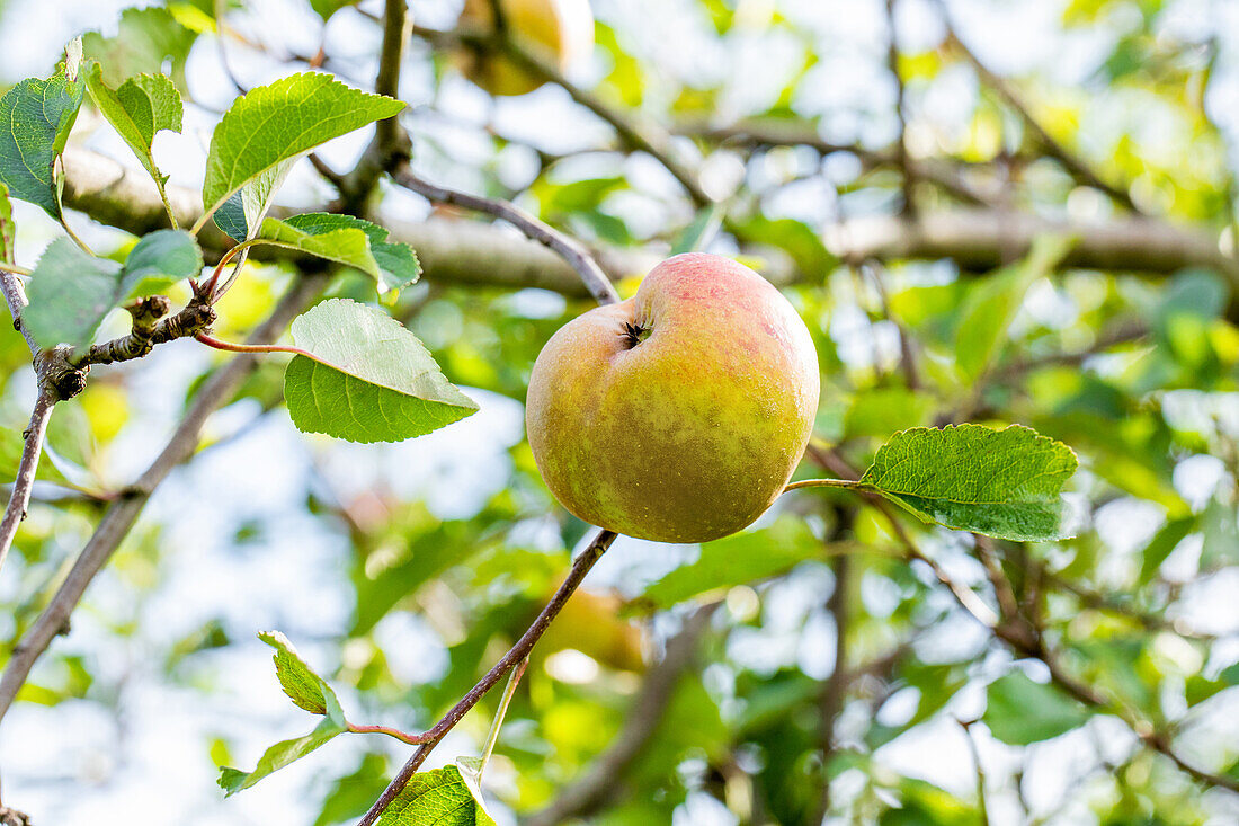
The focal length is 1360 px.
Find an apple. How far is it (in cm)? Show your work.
Pixel: (677, 402)
Edge pixels: (555, 496), (795, 312)
Size in pixels = sqrt((795 - 555)**2 + (496 - 312)**2) = 302 px
True size ~ 6.9 cm
Depth = focal length * true size / size in pixels = 1360 * 6.9 / 302 = 31.1 cm
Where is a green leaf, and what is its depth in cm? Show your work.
Pixel: (977, 479)
Edge pixels: (870, 467), (1061, 489)
Size in pixels = sqrt((1061 - 870)**2 + (489 - 467)**2) = 192 px
True size ~ 4.7 cm
Depth = focal length * true size / size in pixels = 1360 * 4.7 / 192 = 33.3 cm
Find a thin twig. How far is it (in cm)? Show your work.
Pixel: (518, 222)
Edge pixels: (397, 165), (617, 294)
Size in pixels = sqrt((617 - 397)**2 + (294 - 165)**2) = 255 px
True size ~ 7.0 cm
Depth = focal length * true size / size in pixels = 1360 * 7.0 / 255 = 37.3 cm
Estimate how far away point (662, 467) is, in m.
0.30
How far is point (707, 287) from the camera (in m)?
0.32
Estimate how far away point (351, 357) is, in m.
0.32
